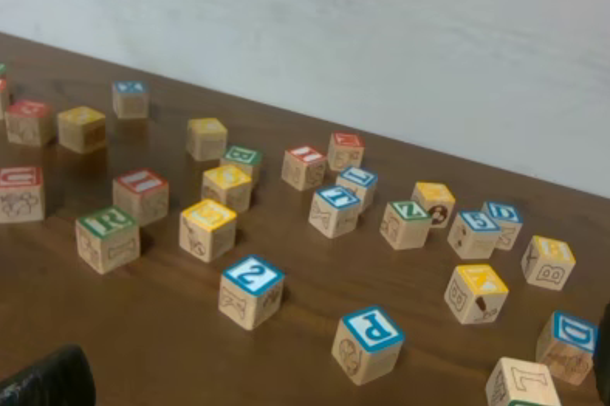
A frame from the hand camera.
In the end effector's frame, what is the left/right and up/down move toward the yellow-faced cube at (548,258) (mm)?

171mm right / 144mm down

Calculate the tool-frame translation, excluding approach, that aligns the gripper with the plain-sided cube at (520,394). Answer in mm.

102mm right / 145mm down

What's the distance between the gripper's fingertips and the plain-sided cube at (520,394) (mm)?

225mm

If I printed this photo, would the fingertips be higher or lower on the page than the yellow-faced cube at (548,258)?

lower

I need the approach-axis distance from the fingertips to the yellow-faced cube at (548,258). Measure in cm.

27.9cm

